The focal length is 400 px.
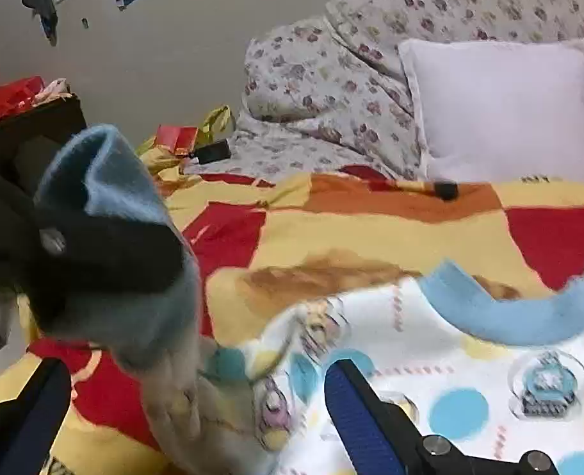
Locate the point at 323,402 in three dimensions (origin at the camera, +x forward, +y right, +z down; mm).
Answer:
(204, 20, 89)

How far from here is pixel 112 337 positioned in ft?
0.288

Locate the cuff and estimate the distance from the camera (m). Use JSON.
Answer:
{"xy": [108, 175], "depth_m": 0.096}

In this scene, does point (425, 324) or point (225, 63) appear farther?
point (225, 63)

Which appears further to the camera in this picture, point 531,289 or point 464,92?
point 464,92

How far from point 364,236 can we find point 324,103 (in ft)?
1.659

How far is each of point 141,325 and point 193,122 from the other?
4.507 feet

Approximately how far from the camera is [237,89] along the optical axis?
48.76 inches

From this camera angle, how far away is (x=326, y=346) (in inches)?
8.18

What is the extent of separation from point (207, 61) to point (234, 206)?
0.884 m

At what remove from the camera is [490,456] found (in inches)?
5.80

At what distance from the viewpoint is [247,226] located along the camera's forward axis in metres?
0.395

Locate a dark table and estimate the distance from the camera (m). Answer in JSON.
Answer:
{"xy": [25, 122], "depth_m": 1.259}

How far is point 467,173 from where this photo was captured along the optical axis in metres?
0.567

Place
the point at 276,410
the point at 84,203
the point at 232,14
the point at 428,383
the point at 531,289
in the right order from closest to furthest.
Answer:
the point at 84,203, the point at 428,383, the point at 276,410, the point at 531,289, the point at 232,14

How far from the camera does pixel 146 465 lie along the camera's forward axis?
0.664 feet

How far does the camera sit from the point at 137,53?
127.0 cm

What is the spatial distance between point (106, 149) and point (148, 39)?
1.403m

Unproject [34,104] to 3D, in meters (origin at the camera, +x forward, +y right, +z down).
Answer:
(1.292, -1.020, -0.572)
